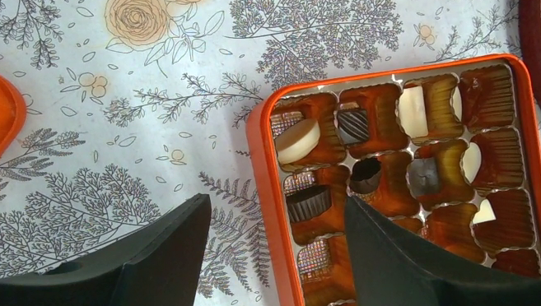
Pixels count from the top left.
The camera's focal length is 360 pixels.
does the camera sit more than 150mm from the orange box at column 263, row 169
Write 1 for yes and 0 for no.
1
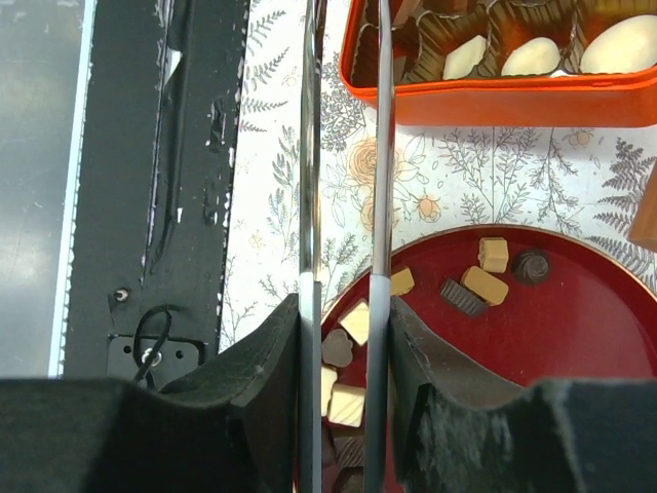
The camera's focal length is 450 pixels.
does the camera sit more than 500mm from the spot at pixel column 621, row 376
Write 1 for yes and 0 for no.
0
